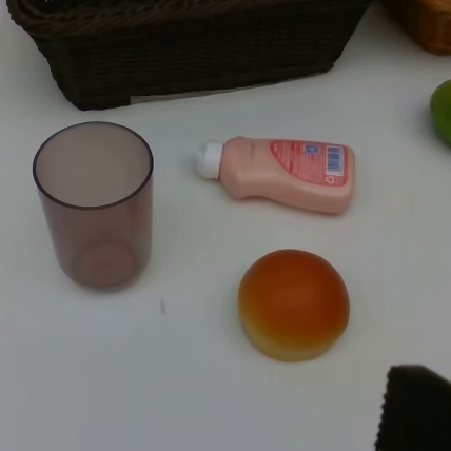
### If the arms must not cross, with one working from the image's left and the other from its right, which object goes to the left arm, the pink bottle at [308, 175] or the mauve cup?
The mauve cup

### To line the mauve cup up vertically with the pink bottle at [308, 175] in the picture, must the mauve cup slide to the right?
Yes

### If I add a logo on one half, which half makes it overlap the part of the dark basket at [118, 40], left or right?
Left

